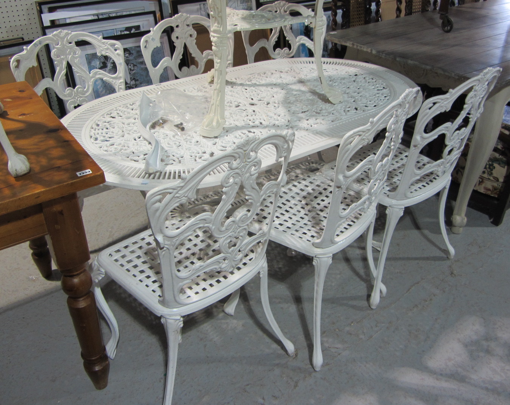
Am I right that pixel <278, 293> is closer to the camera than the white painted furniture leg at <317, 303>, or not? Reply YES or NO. NO
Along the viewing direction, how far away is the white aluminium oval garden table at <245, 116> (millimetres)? 2453 mm or so.
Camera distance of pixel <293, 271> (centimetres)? Roughly 279.6 cm.
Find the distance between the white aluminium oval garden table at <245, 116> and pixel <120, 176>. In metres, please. Best guess: 0.568 m.
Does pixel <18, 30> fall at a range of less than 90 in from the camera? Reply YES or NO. NO
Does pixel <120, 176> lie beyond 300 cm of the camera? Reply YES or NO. NO
